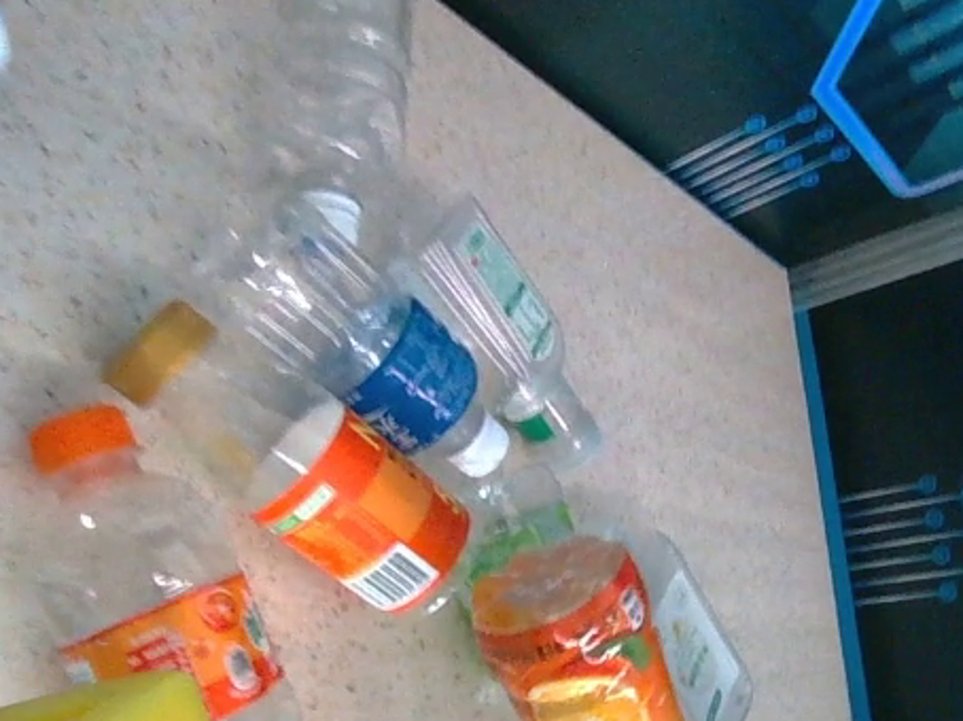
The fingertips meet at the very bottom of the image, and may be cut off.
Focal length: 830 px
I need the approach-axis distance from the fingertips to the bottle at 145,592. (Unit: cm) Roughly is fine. The bottle at 145,592 is 13 cm ahead.
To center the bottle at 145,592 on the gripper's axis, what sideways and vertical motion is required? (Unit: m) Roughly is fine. It's 0.15 m to the left and 0.09 m down in the gripper's frame.
